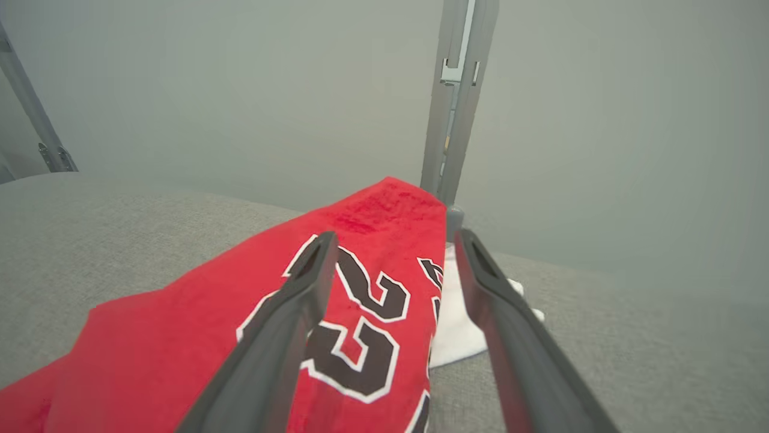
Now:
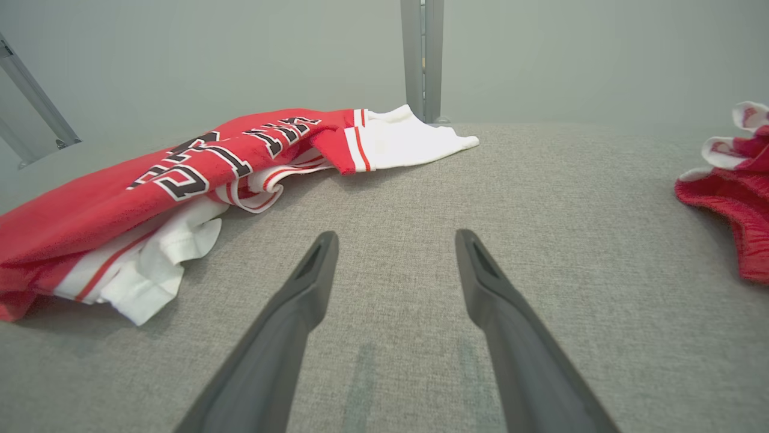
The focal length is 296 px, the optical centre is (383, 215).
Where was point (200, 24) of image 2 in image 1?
[214, 68]
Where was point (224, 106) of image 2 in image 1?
[222, 152]
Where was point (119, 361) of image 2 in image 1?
out of view
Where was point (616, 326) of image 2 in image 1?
out of view
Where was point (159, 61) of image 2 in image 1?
[163, 94]
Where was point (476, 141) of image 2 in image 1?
hidden
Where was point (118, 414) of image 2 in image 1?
out of view
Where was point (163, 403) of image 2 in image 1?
out of view
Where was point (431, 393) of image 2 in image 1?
out of view
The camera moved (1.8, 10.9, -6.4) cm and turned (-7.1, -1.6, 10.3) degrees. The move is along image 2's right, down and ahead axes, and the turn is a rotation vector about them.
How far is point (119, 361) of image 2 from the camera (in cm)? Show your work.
Same point in image 1: out of view, so can't triangulate
Depth: about 15.5 cm
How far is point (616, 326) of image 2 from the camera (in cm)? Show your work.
Same point in image 1: out of view, so can't triangulate
Depth: about 14.3 cm
